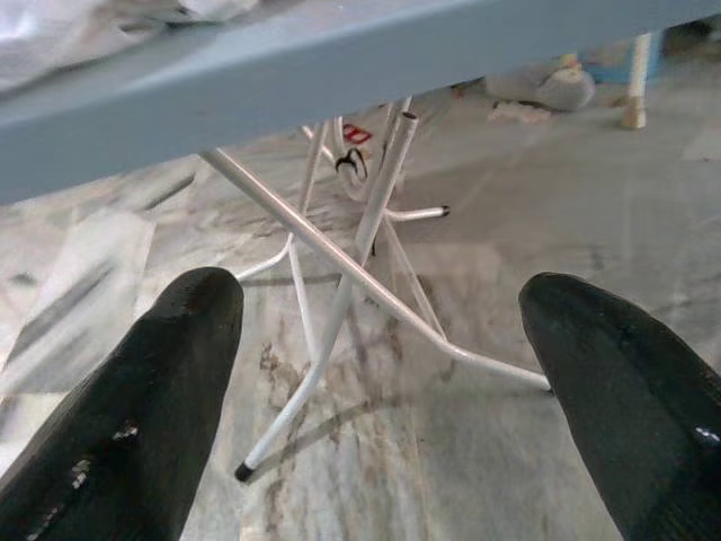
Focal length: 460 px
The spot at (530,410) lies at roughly 0.845 m from the camera.
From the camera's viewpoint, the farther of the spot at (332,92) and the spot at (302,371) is the spot at (302,371).
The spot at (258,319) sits 1.100 m from the camera.
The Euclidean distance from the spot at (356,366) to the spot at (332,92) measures 0.789 m.
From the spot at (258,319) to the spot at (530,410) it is 0.631 m.
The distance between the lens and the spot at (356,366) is 0.967 m.
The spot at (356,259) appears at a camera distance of 0.656 m.
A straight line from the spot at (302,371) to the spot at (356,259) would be 0.413 m long.
